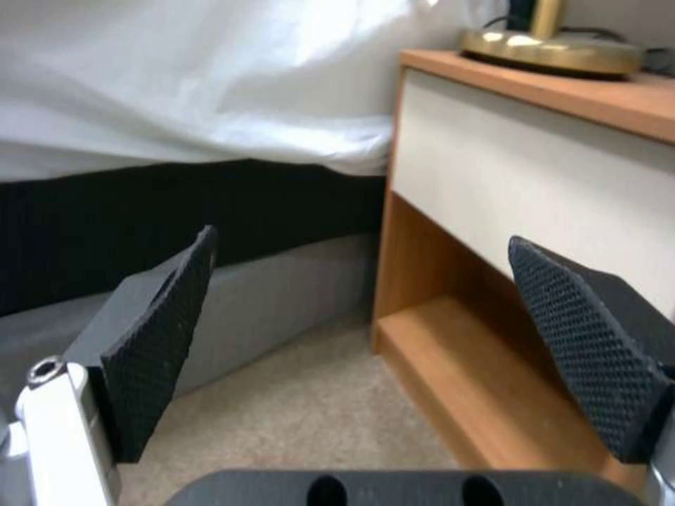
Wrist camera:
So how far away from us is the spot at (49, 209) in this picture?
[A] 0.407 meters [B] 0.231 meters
A
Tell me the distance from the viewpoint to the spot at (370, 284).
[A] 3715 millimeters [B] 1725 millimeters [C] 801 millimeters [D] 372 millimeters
C
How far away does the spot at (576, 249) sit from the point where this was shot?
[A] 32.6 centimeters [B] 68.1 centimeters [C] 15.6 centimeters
A
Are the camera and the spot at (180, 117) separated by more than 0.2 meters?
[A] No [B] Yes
B
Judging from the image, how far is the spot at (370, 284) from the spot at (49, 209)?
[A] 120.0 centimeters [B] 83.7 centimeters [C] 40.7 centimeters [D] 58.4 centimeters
D
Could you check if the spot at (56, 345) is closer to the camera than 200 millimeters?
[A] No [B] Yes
A
